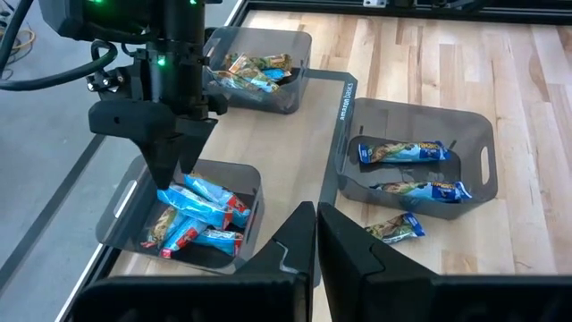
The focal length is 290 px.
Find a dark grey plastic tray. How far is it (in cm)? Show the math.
Location: (384, 122)
Endpoints: (411, 210), (425, 107)
Size in pixels = sqrt((425 - 411)^2 + (210 - 107)^2) = 104 px
Physical size: about 15.6 cm
Distance = focal length * physical size / size in pixels = 290 * 15.6 / 104 = 43.5 cm
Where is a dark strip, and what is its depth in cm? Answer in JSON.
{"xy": [29, 241], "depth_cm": 136.9}
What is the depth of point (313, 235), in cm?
7.7
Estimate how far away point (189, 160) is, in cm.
35.6
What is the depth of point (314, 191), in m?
0.45
